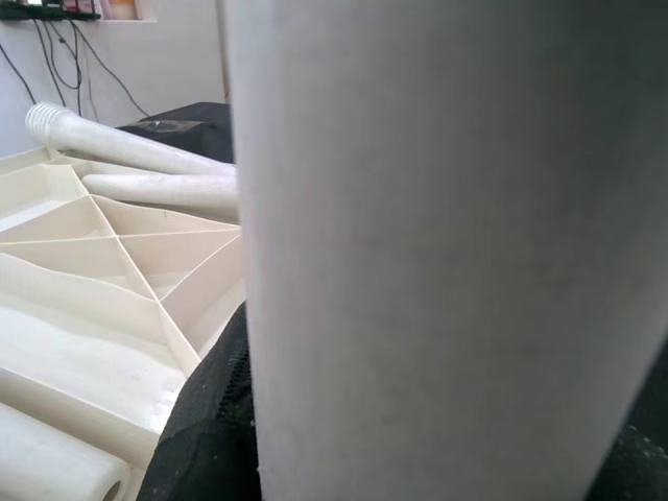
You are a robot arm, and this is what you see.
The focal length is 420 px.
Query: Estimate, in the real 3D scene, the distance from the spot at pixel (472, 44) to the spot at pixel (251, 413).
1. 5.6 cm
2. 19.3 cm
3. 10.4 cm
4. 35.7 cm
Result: 1.
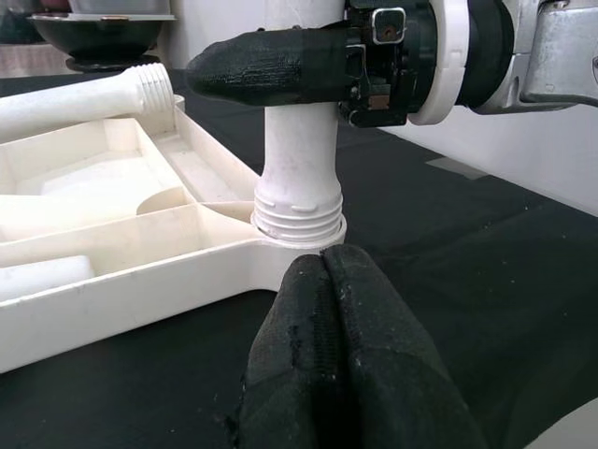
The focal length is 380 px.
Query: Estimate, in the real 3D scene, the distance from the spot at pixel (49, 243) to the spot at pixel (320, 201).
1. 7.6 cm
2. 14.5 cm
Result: 2.
